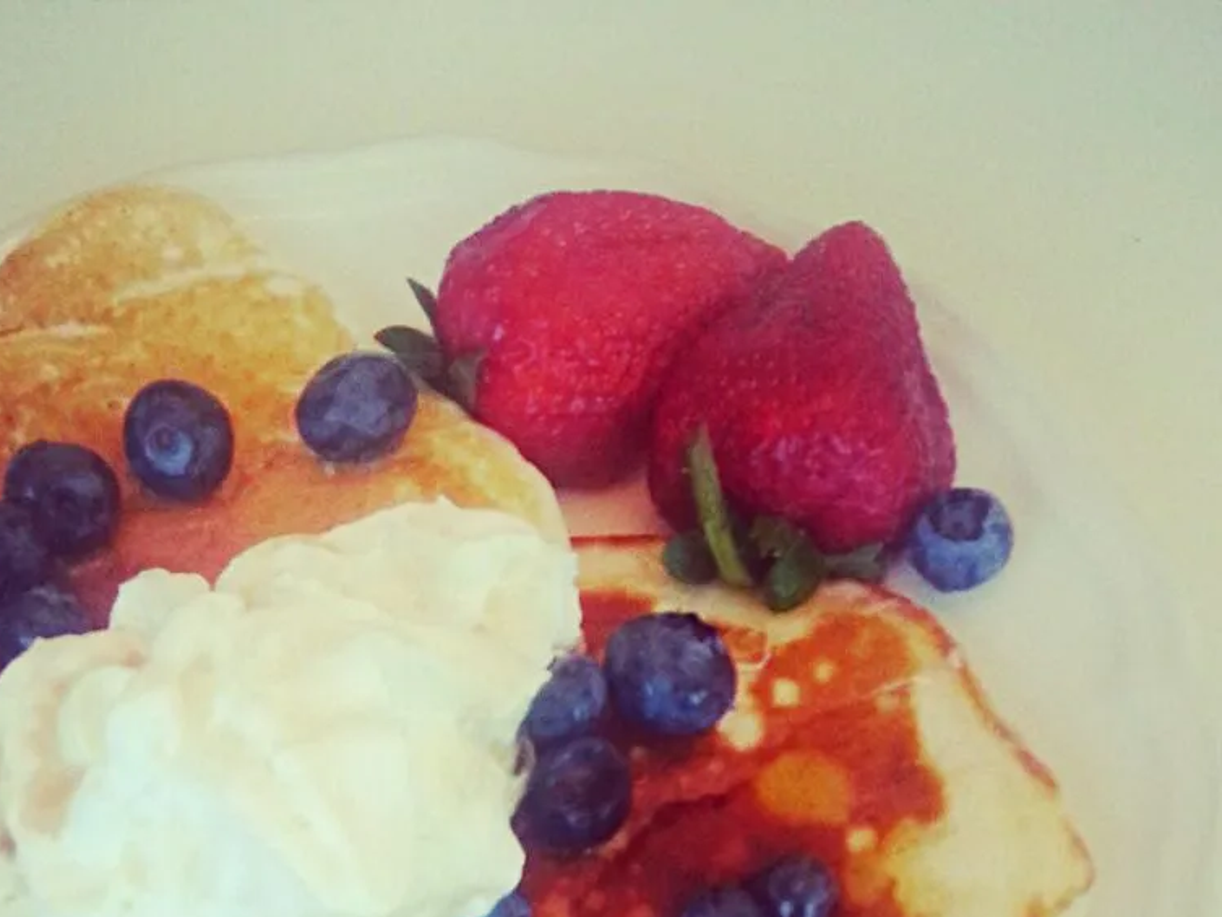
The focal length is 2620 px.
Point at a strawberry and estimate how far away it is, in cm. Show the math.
Location: (578, 320)
Edges: (458, 398), (731, 226)
Apparent span = sqrt((731 - 458)^2 + (398 - 226)^2) = 323 px
True span ≈ 3.9 cm
Distance from the camera = focal length * true span / apparent span = 2620 * 3.9 / 323 = 31.6 cm
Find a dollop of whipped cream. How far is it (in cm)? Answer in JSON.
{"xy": [268, 770], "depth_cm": 26.4}
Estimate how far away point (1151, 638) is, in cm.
30.0
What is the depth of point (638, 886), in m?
0.289
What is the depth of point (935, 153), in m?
0.375
